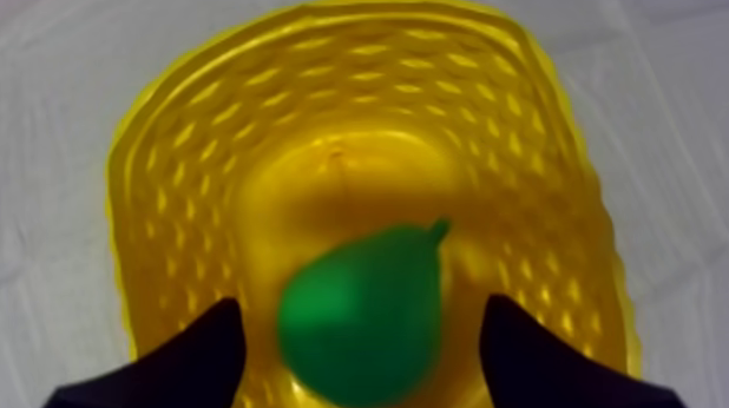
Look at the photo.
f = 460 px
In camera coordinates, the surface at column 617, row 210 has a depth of 26cm.
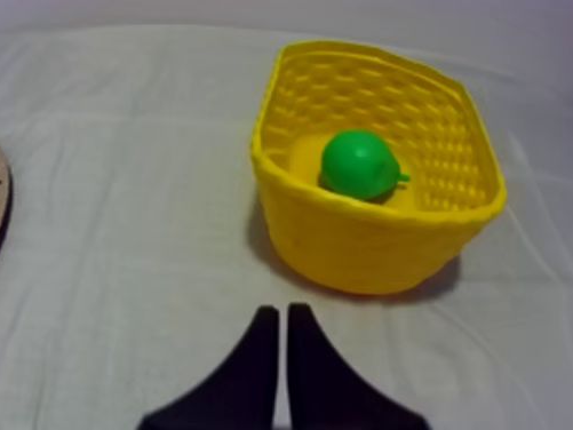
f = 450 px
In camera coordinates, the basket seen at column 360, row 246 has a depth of 27cm.
